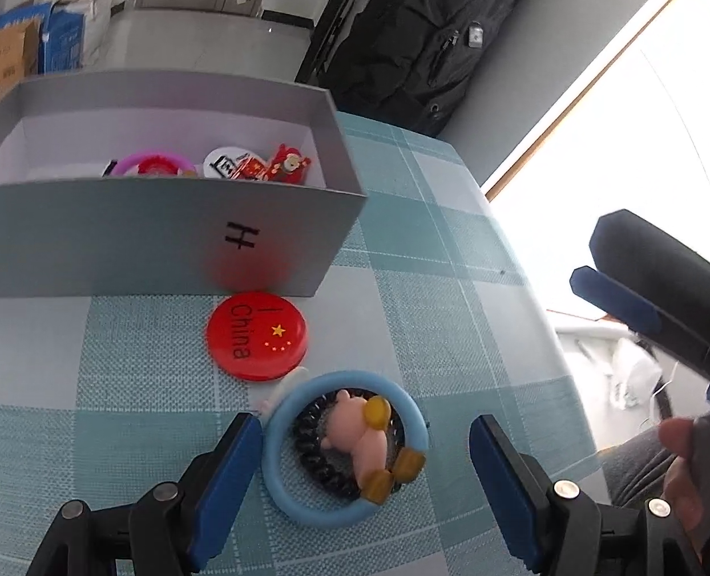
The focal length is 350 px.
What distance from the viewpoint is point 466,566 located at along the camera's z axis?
0.112m

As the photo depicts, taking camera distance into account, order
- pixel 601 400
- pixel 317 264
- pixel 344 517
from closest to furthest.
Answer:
1. pixel 344 517
2. pixel 317 264
3. pixel 601 400

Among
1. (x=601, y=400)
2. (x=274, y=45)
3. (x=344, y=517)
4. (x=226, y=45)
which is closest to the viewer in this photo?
(x=344, y=517)

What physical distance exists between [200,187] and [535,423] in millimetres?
203

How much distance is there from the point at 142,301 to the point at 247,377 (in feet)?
0.188

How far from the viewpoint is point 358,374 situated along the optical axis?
0.397ft

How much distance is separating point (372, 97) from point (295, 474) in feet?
1.618

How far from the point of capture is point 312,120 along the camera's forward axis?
182mm

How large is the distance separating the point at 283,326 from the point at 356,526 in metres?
0.085

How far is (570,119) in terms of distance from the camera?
336 mm

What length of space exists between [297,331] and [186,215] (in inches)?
2.58

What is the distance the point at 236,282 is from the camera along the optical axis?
0.466ft

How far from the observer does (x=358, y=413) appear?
11.7 cm

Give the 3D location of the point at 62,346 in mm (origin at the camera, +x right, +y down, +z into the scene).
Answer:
(-116, 18, 102)

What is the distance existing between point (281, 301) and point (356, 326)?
0.125 ft

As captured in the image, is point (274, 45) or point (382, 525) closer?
point (382, 525)

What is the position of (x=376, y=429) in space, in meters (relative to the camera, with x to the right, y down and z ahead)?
(0.007, 0.048, 0.113)

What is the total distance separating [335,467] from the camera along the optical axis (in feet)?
0.377

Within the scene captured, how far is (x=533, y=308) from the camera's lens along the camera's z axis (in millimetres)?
236

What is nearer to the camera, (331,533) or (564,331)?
(331,533)

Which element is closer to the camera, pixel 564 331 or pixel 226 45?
pixel 564 331

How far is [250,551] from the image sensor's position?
0.298ft

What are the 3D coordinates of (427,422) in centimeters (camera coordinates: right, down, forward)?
(3.3, 6.1, 14.9)
